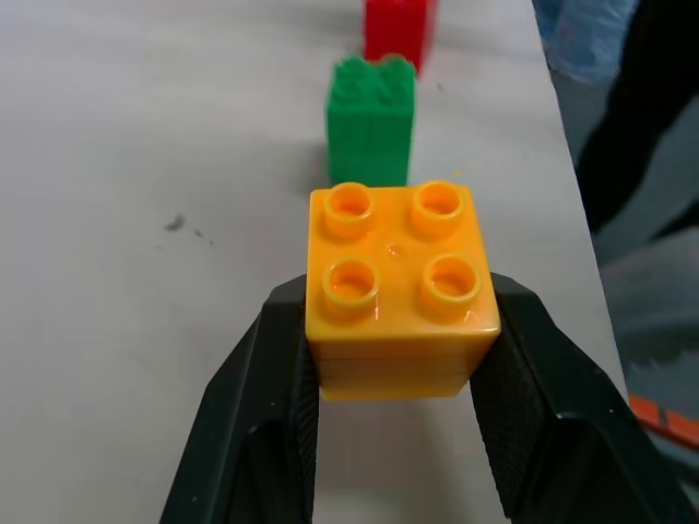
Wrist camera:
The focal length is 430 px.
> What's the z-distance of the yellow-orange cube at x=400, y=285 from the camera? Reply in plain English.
That's 7.6 cm.
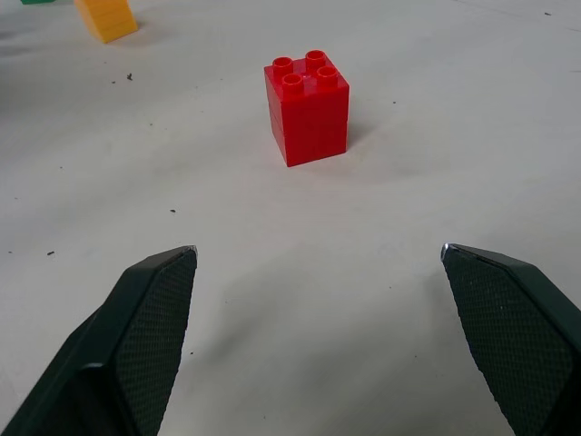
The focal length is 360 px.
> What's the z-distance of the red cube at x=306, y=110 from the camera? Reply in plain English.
That's 15.3 cm.
